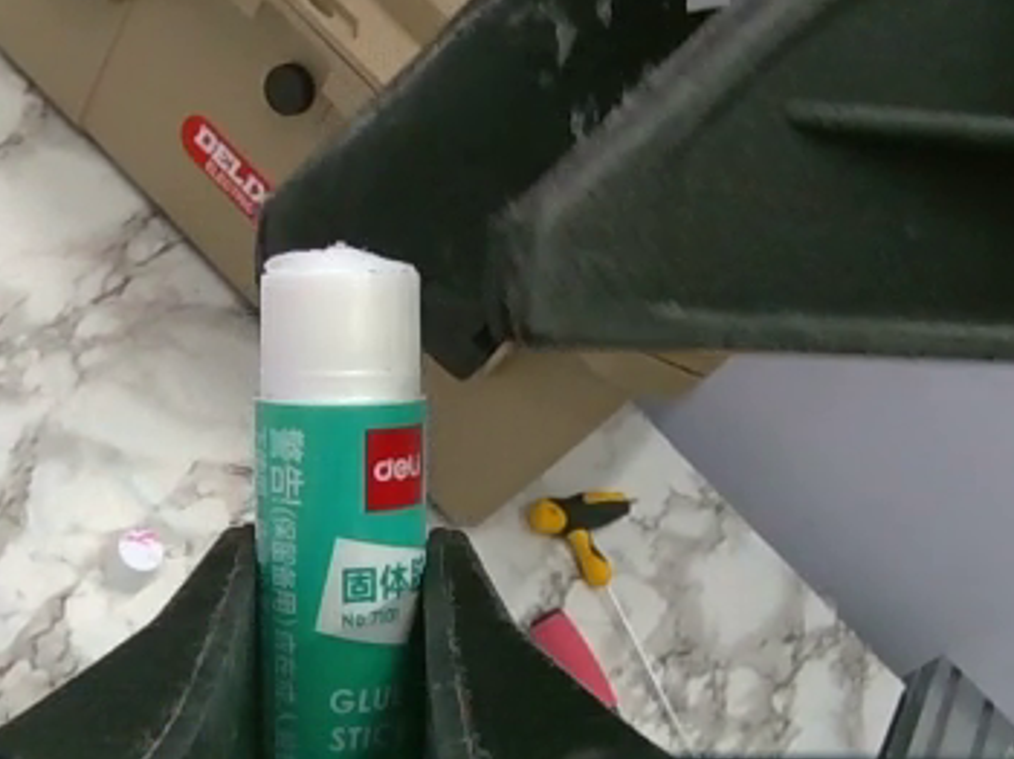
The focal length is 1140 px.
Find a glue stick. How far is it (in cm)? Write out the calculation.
Position in the image: (343, 522)
Edges: (258, 593), (414, 591)
Apparent size = √((414 − 258)² + (593 − 591)²) = 156 px
Physical size ≈ 1.7 cm
Distance from the camera = focal length × physical size ÷ apparent size = 1140 × 1.7 ÷ 156 = 12.4 cm
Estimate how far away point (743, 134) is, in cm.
11.0
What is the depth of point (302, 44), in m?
0.50
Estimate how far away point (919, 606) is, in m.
0.74
